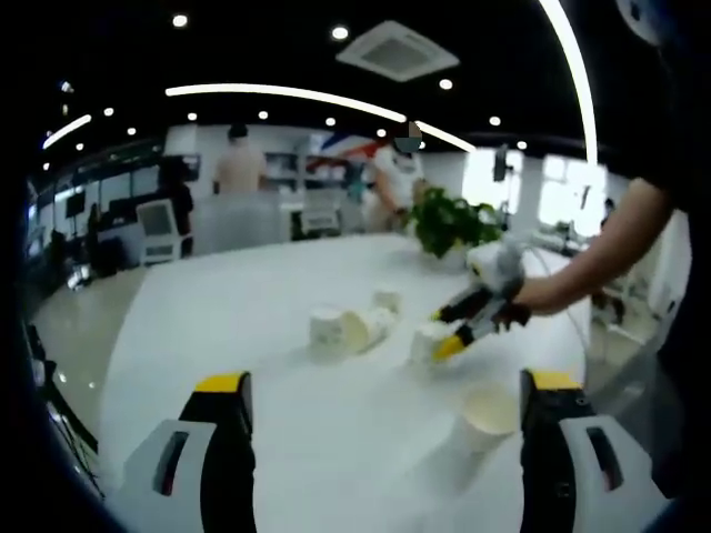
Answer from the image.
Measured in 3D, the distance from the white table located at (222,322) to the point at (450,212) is 0.73 m.
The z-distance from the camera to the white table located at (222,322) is 0.42 m.
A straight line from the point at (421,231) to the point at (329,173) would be 4.95 m long.
